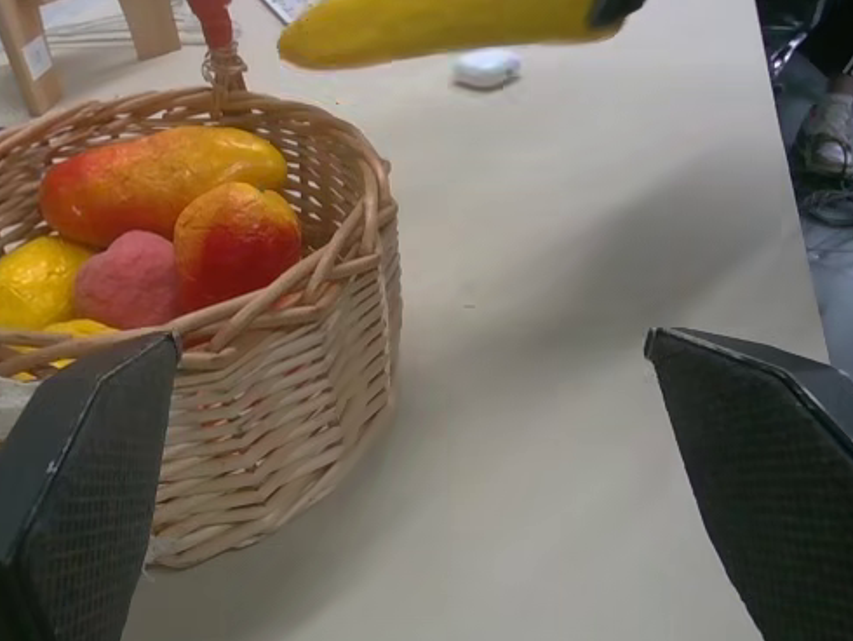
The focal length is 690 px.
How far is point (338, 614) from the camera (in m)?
0.232
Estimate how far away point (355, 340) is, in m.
0.241
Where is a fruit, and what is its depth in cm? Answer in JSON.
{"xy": [133, 185], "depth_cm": 30.1}
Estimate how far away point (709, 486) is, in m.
0.089
